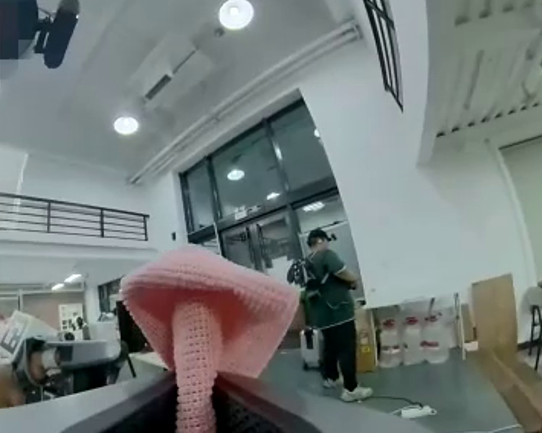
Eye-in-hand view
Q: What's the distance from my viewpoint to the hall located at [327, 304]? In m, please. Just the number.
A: 2.14
